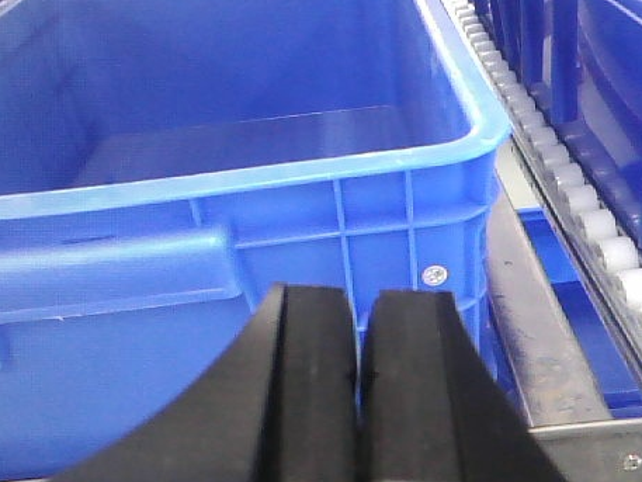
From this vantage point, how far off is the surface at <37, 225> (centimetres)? roughly 25.4 centimetres
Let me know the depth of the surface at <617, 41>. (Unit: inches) roughly 16.3 inches
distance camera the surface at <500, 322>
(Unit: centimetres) roughly 38.5 centimetres
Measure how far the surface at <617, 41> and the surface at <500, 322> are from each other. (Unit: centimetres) roughly 18.8 centimetres
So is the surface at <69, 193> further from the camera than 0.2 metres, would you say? yes
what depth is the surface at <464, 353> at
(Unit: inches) roughly 4.2 inches
